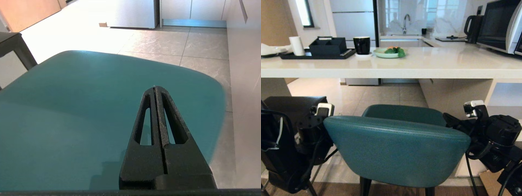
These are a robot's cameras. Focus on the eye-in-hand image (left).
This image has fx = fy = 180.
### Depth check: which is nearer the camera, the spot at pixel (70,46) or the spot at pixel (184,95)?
the spot at pixel (184,95)

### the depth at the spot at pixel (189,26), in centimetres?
about 194.6 cm

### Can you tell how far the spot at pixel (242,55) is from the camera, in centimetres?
about 84.7 cm

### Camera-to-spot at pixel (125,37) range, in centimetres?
about 194.2 cm

